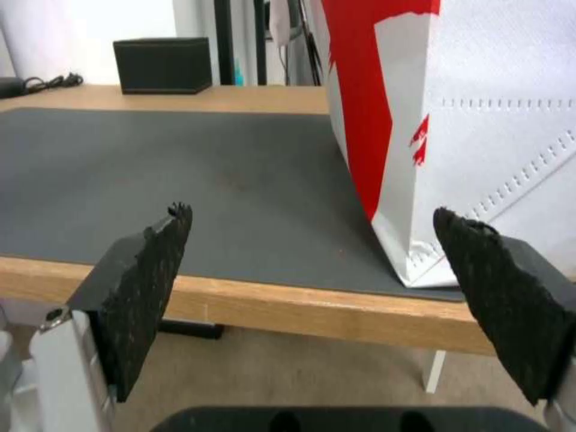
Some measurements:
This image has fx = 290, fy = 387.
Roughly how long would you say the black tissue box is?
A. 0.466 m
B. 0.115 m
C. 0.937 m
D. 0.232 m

D

